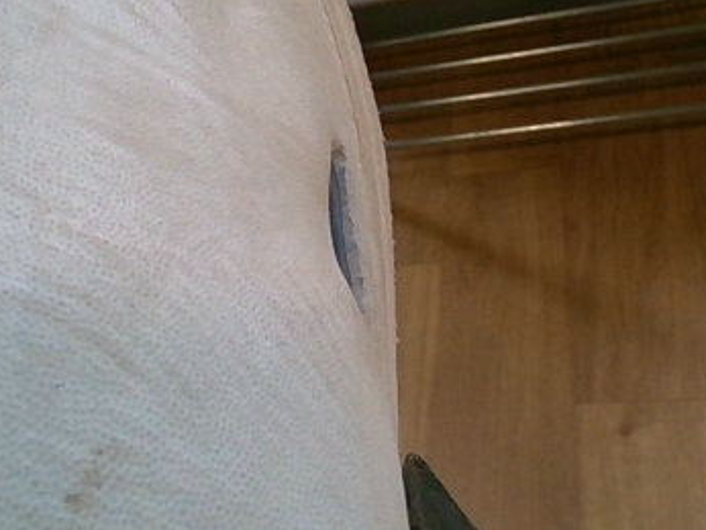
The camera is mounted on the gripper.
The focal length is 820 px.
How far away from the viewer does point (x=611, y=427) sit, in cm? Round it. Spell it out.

Fifty-five centimetres

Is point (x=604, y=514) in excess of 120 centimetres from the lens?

No

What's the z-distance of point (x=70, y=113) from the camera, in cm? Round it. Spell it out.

Seven centimetres

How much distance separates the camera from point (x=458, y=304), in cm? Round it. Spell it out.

Sixty-five centimetres

